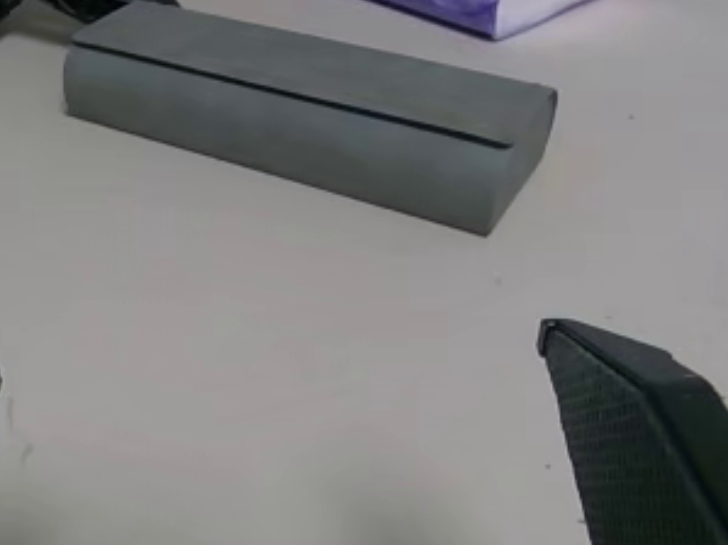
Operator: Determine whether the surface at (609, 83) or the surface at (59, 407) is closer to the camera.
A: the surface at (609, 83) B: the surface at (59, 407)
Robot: B
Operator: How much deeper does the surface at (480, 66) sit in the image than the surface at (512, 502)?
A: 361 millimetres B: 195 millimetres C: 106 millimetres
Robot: B
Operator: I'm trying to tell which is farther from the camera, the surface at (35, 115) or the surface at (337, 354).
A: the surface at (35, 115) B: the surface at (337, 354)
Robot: A
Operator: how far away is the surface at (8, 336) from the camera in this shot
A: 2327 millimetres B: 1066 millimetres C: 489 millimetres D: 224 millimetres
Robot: D
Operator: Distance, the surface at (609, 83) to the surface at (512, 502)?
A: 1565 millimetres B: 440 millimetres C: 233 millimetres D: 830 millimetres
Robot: C
